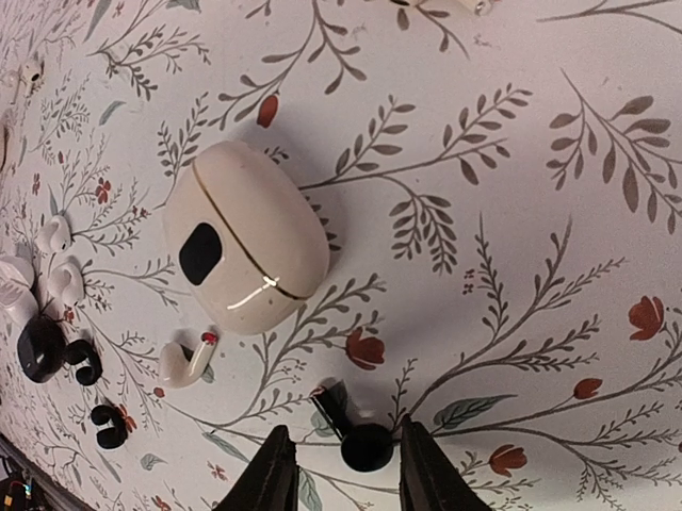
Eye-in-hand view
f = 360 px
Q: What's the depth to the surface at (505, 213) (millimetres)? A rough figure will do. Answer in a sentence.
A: The surface at (505, 213) sits 85 mm from the camera.
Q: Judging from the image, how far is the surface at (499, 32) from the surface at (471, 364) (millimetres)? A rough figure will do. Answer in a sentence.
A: The surface at (499, 32) and the surface at (471, 364) sit about 91 mm from each other.
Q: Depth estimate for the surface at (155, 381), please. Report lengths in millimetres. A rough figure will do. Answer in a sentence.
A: The surface at (155, 381) appears at a camera distance of 145 mm.
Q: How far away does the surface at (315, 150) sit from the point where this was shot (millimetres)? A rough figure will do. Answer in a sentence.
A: From the viewpoint of this photo, the surface at (315, 150) is 103 mm away.
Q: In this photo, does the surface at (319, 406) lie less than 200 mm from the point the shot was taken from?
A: yes
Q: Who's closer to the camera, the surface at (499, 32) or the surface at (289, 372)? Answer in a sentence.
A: Measured from the camera, the closer of the surface at (499, 32) and the surface at (289, 372) is the surface at (499, 32).
